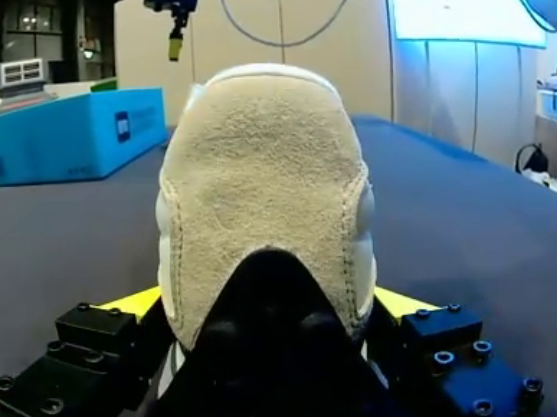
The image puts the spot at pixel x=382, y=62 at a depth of 1.95 m.
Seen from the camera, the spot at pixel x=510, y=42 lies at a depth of 1.23 m.
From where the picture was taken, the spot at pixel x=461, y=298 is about 0.16 m away.
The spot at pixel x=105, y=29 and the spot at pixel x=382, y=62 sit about 5.70 m from each other.
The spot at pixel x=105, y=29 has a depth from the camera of 4.68 m.
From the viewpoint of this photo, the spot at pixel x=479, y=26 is 1.30 m away.
